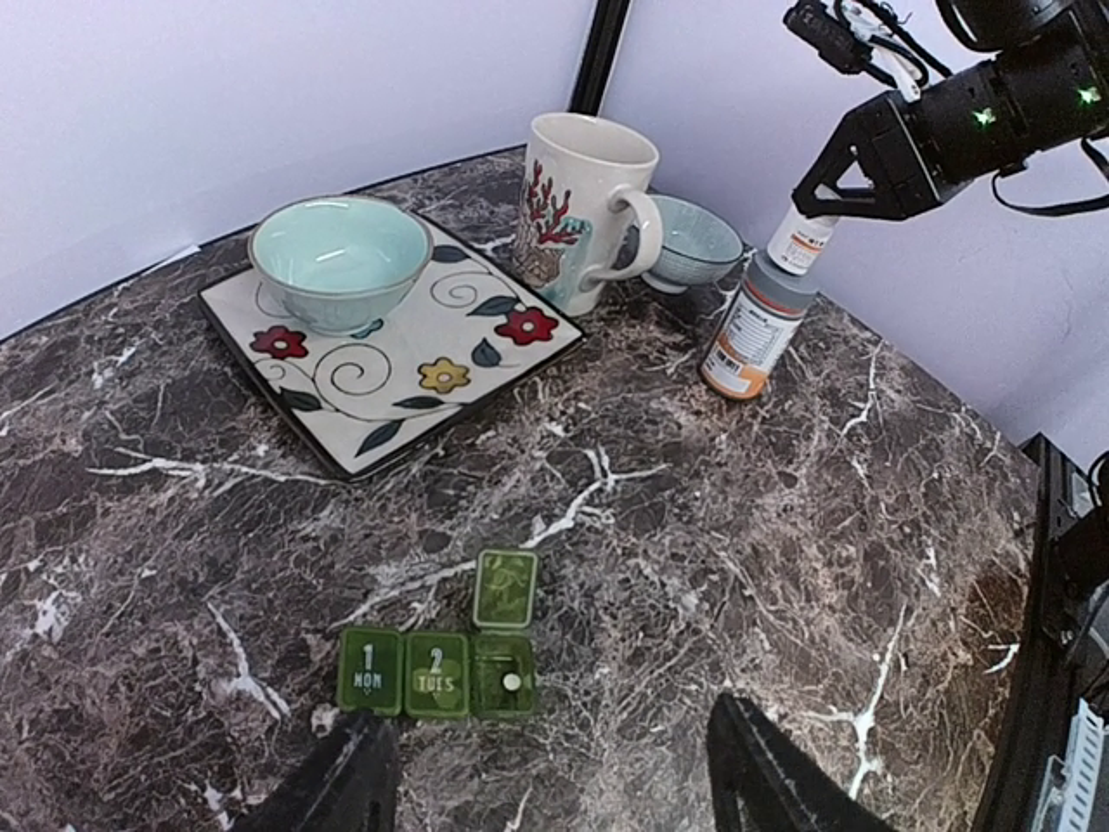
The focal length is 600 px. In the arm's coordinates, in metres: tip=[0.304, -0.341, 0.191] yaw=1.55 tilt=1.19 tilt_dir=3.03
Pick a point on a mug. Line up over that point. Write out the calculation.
Mug: pixel (591, 165)
Spot straight below the gripper: (460, 818)
Offset right in the picture ≈ 0.039 m
Offset up in the picture ≈ 0.337 m
Picture right, in the arm's axes = (cos(yaw), sin(yaw)) = (cos(1.55), sin(1.55)) = (0.021, 1.000)
Picture up, in the arm's axes = (-sin(yaw), cos(yaw)) = (-1.000, 0.021)
Move = offset right * picture right + offset up * picture up = 0.039 * (0.021, 1.000) + 0.337 * (-1.000, 0.021) = (-0.336, 0.046) m
Target = tip + move = (0.304, -0.341) + (-0.336, 0.046) = (-0.032, -0.295) m
Distance to move = sqrt((-0.336)^2 + 0.046^2) = 0.339 m
Lined up before moving (within 0.02 m)? 0.339 >= 0.02, so no
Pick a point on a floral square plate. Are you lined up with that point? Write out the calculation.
Floral square plate: pixel (375, 390)
Spot straight below the gripper: (460, 818)
Offset right in the picture ≈ -0.072 m
Offset up in the picture ≈ 0.237 m
Picture right, in the arm's axes = (cos(yaw), sin(yaw)) = (cos(1.55), sin(1.55)) = (0.021, 1.000)
Picture up, in the arm's axes = (-sin(yaw), cos(yaw)) = (-1.000, 0.021)
Move = offset right * picture right + offset up * picture up = -0.072 * (0.021, 1.000) + 0.237 * (-1.000, 0.021) = (-0.239, -0.067) m
Target = tip + move = (0.304, -0.341) + (-0.239, -0.067) = (0.065, -0.408) m
Distance to move = sqrt((-0.239)^2 + (-0.067)^2) = 0.248 m
Lined up (within 0.02 m)? 0.248 >= 0.02, so no
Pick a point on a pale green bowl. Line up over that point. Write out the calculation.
Pale green bowl: pixel (340, 259)
Spot straight below the gripper: (460, 818)
Offset right in the picture ≈ -0.117 m
Offset up in the picture ≈ 0.323 m
Picture right, in the arm's axes = (cos(yaw), sin(yaw)) = (cos(1.55), sin(1.55)) = (0.021, 1.000)
Picture up, in the arm's axes = (-sin(yaw), cos(yaw)) = (-1.000, 0.021)
Move = offset right * picture right + offset up * picture up = -0.117 * (0.021, 1.000) + 0.323 * (-1.000, 0.021) = (-0.325, -0.110) m
Target = tip + move = (0.304, -0.341) + (-0.325, -0.110) = (-0.021, -0.451) m
Distance to move = sqrt((-0.325)^2 + (-0.110)^2) = 0.343 m
Lined up before moving (within 0.02 m)? 0.343 >= 0.02, so no
